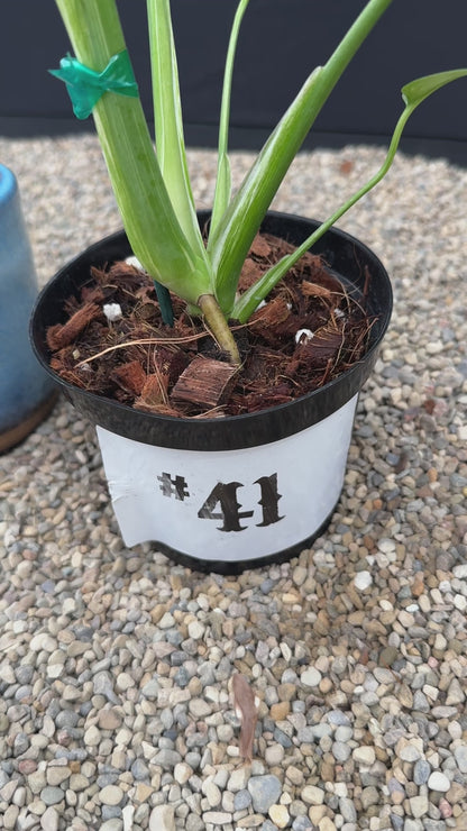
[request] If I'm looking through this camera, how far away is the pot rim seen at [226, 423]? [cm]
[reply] 56.3cm
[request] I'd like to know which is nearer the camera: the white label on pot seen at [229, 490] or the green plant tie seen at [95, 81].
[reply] The green plant tie
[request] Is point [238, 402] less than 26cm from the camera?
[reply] No
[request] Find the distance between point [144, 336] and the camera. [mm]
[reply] 634mm
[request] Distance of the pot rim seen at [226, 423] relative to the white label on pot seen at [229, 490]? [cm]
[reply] 6.1cm
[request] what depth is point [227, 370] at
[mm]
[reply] 593mm
